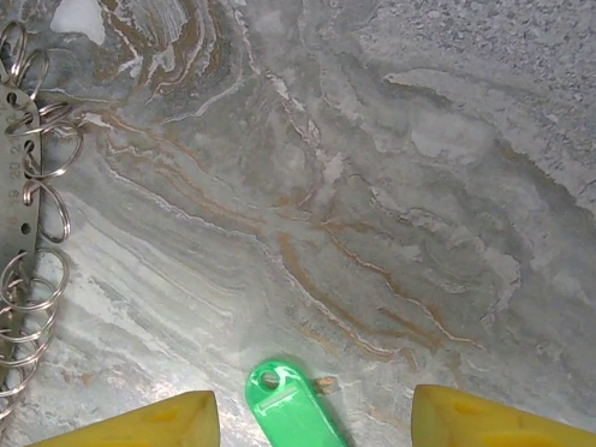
The real-world distance between the point at (55, 254) and the point at (592, 357) is approximately 18 cm.
The camera is separated from the point at (468, 28) by 14 cm.
The direct distance between the point at (346, 41) and the point at (468, 28) works out to 4 cm.
Between the point at (55, 254) and the point at (456, 213), the one that comes first in depth is the point at (456, 213).
Looking at the point at (437, 10) and the point at (25, 443), the camera sits closer to the point at (437, 10).
Looking through the camera, the point at (592, 357) is about 14 cm away.
